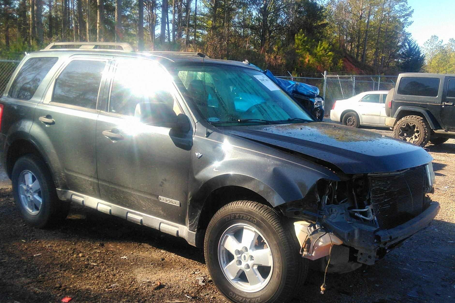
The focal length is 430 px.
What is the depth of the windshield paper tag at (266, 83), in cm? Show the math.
Endpoints: (253, 75), (279, 89)
Actual size ≈ 33.4 cm
Size in the image = √((279 - 253)² + (89 - 75)²) = 30 px
Distance = focal length × actual size / size in the image = 430 × 33.4 / 30 = 478.7 cm
